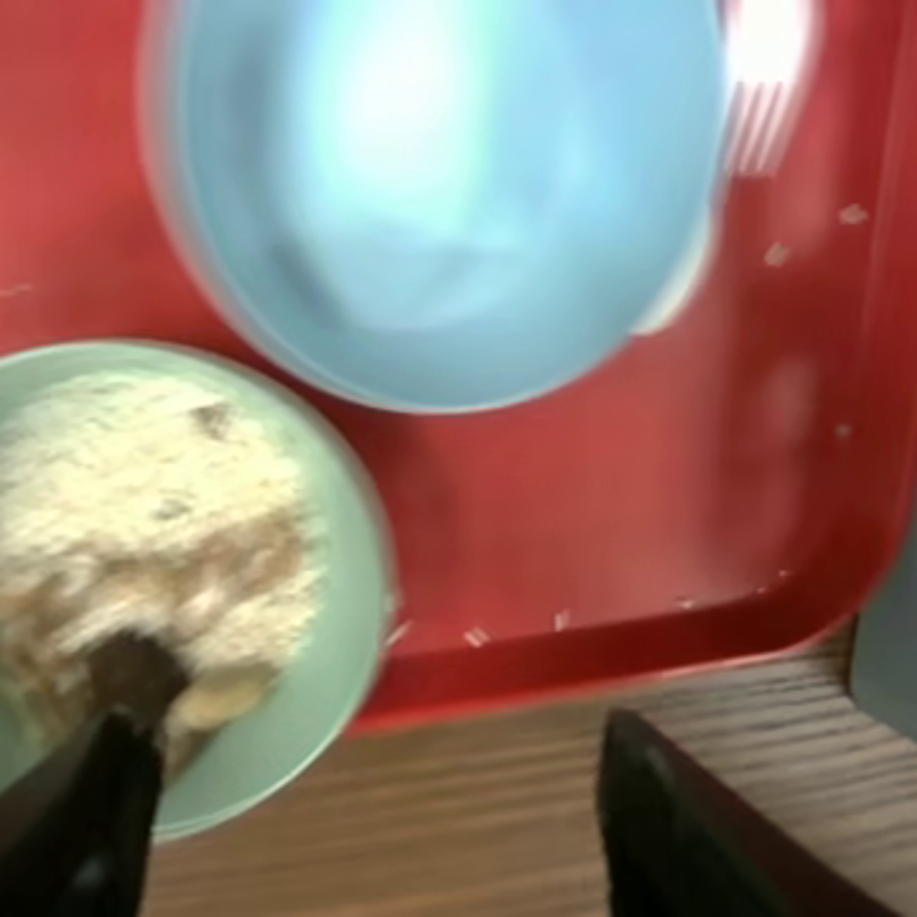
If the camera pans steadily, which direction, left or right, makes the white fork at column 752, row 151 drop out of view soonest? left
Which side of the red tray at column 650, row 520 do I nudge, left or right, so it ends up closer to the middle of the image? right
